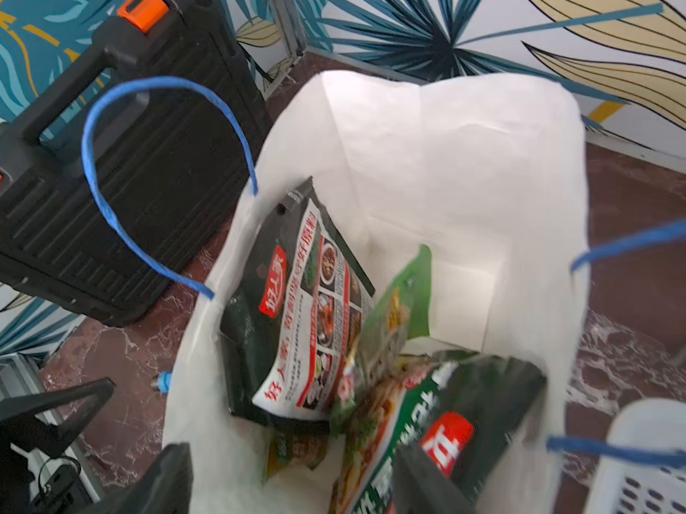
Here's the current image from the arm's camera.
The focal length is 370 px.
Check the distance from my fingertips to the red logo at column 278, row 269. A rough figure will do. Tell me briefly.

Estimated at 19 centimetres.

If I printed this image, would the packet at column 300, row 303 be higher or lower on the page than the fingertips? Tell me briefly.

In the image, the packet at column 300, row 303 appears higher than the fingertips.

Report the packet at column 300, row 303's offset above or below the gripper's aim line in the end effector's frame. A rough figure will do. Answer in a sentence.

It's 9 centimetres down in the gripper's frame.

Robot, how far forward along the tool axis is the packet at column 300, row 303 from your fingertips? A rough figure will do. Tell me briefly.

Still 20 centimetres.

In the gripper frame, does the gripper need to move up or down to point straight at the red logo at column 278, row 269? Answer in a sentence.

Move down.

